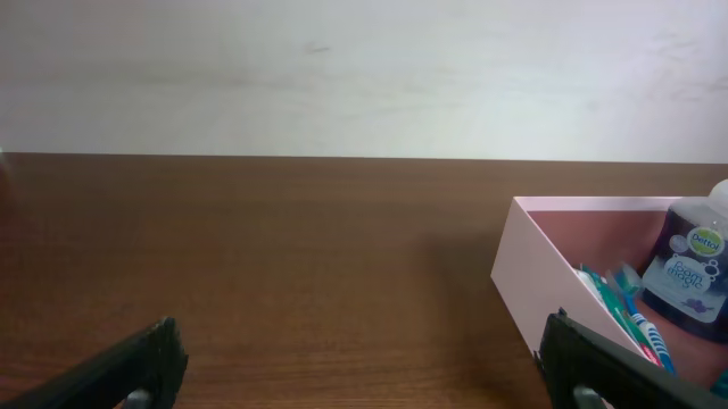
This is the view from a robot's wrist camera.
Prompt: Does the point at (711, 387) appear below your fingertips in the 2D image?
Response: yes

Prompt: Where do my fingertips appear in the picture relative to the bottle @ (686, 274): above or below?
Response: below

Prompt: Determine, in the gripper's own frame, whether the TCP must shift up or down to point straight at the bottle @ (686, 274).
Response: down

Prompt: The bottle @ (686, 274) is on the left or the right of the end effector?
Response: right

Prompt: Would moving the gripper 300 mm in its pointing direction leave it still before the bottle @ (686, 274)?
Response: no

